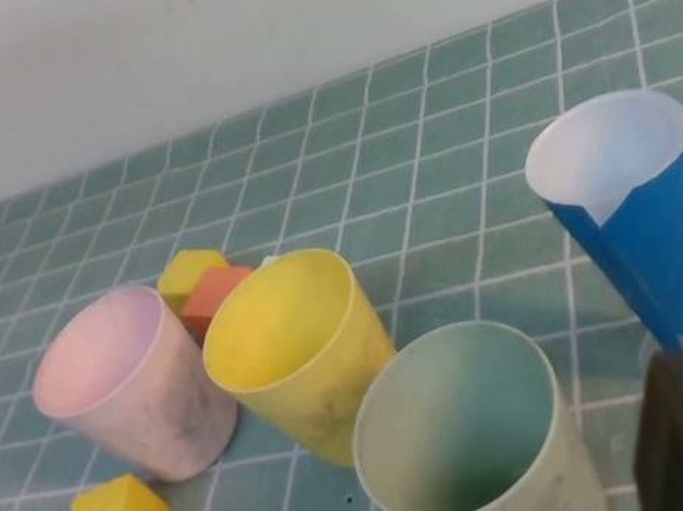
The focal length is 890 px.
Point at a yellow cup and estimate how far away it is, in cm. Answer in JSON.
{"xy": [300, 344], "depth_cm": 44.3}
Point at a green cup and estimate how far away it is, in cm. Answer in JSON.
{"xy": [464, 428], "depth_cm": 36.7}
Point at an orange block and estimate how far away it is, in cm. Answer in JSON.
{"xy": [217, 280], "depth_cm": 53.1}
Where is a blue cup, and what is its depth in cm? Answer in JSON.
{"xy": [612, 166], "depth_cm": 31.5}
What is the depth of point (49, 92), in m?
0.725
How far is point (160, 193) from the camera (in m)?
0.685
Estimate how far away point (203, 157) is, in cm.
69.2
